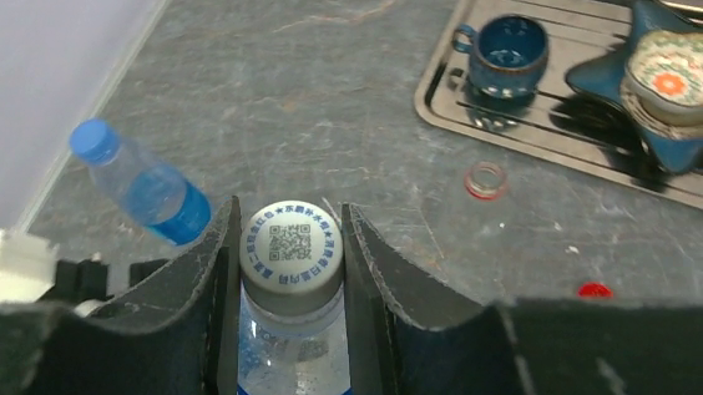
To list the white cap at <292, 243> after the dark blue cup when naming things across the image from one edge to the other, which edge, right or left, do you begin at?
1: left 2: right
2: right

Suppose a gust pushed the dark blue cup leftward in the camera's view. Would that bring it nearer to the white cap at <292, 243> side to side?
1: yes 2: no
1: yes

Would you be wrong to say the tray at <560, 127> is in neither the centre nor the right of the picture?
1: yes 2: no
1: yes

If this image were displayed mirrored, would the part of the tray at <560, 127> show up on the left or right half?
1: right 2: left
2: left

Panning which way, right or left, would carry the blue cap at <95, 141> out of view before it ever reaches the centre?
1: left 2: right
2: right

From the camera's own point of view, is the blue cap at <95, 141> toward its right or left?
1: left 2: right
1: left

